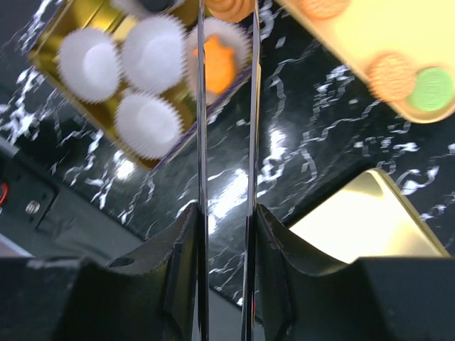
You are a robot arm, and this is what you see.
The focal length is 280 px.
Q1. If the image centre were the origin and the x-axis pointed left, would the orange tray located at x=414, y=28's x value be positive or negative?
A1. Negative

Q2. From the camera's own point of view, is the gold tin located at x=367, y=219 toward its right or left?
A2. Right

